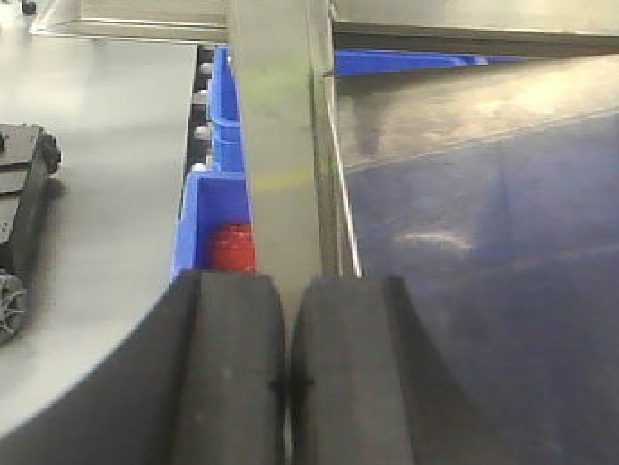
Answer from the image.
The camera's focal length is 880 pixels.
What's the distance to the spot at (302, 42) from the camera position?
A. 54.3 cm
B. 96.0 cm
A
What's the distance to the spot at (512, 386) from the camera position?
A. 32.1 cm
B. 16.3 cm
A
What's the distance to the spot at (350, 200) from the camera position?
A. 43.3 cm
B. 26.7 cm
A
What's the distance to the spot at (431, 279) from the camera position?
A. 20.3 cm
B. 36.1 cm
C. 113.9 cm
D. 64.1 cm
B
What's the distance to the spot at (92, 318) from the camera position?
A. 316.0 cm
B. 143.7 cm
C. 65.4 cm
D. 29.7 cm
B
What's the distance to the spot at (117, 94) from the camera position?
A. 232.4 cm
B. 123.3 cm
A
